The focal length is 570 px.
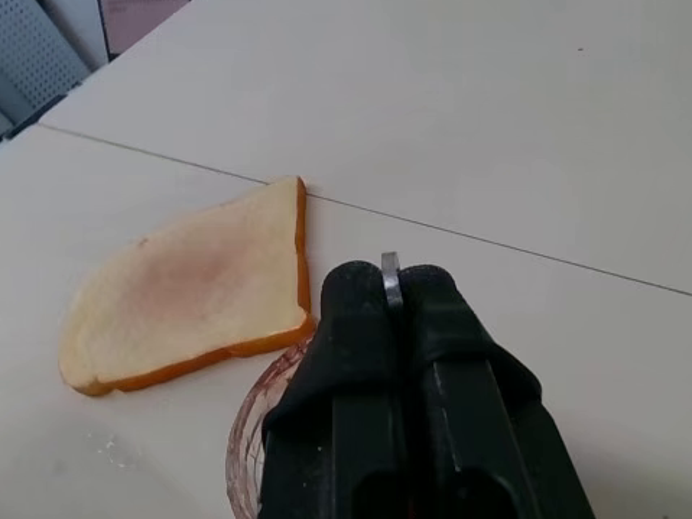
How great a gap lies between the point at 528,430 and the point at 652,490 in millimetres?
128

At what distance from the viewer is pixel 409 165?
1.000 feet

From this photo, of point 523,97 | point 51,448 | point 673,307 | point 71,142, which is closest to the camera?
point 673,307

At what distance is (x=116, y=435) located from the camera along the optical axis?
251 mm

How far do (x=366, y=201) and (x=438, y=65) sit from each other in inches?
4.93

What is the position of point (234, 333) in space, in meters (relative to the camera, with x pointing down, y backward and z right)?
(0.033, -0.255, -0.050)

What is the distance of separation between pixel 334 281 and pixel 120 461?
19.3 centimetres

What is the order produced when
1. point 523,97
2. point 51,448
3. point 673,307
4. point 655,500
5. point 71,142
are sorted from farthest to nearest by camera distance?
point 71,142 → point 523,97 → point 51,448 → point 673,307 → point 655,500

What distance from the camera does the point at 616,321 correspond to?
202 millimetres

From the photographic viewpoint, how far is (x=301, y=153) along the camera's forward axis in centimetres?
35.3

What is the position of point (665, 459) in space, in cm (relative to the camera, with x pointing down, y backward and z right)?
(5.8, -16.9, 9.3)

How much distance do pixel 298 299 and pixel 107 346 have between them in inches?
4.03

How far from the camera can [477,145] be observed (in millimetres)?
296

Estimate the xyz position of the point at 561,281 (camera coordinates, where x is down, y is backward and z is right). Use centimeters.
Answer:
(0.8, -22.2, 8.3)

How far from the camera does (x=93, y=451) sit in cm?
24.9

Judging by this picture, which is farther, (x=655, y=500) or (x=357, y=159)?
(x=357, y=159)

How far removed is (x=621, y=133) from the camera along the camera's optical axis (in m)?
0.264

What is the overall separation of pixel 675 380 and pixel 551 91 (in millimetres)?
176

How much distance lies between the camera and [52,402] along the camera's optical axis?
0.281 metres

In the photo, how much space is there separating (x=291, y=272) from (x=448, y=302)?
7.54 inches

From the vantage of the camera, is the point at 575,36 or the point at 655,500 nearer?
the point at 655,500

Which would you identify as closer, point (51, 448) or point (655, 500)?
point (655, 500)

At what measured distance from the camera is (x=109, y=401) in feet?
0.879
